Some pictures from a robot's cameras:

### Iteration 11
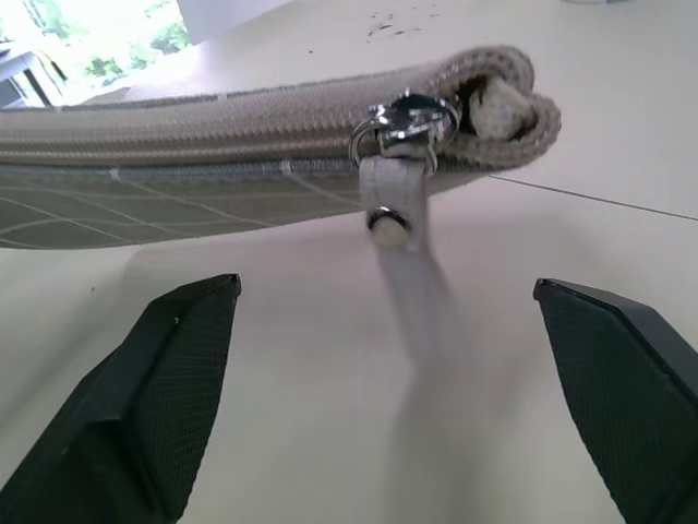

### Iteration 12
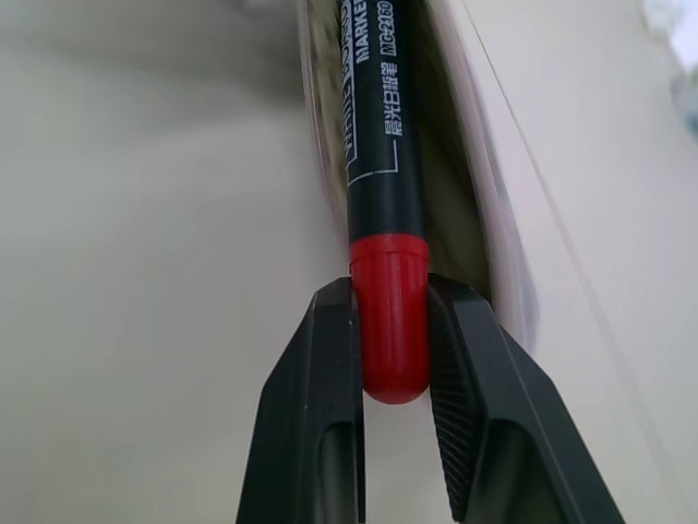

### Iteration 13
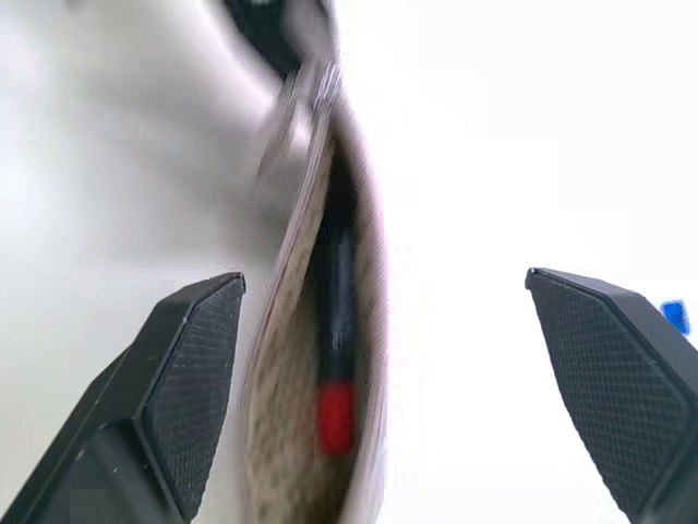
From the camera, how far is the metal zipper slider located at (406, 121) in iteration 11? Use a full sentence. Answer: As far as I can tell, the metal zipper slider located at (406, 121) in iteration 11 is 0.083 m from the camera.
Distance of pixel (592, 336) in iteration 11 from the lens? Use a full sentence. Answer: The distance from the camera to pixel (592, 336) in iteration 11 is 0.079 m.
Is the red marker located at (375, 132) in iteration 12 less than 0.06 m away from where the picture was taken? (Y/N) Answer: N
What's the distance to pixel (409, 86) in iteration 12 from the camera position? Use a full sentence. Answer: The estimated depth of pixel (409, 86) in iteration 12 from the camera is 0.106 m.
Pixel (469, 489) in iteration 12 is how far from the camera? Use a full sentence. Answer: Seen from the camera, pixel (469, 489) in iteration 12 lies at a depth of 0.066 m.
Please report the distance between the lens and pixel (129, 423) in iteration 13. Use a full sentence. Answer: Pixel (129, 423) in iteration 13 appears at a camera distance of 0.056 m.
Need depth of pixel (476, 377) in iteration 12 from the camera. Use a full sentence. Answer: The z-distance from the camera to pixel (476, 377) in iteration 12 is 0.063 m.
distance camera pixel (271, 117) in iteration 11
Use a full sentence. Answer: Pixel (271, 117) in iteration 11 is at a depth of 0.094 m.
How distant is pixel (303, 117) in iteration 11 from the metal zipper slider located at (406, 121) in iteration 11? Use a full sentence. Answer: Pixel (303, 117) in iteration 11 lies at a distance from the metal zipper slider located at (406, 121) in iteration 11 of about 0.023 m.
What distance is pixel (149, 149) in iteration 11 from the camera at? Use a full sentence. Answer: The estimated depth of pixel (149, 149) in iteration 11 from the camera is 0.104 m.
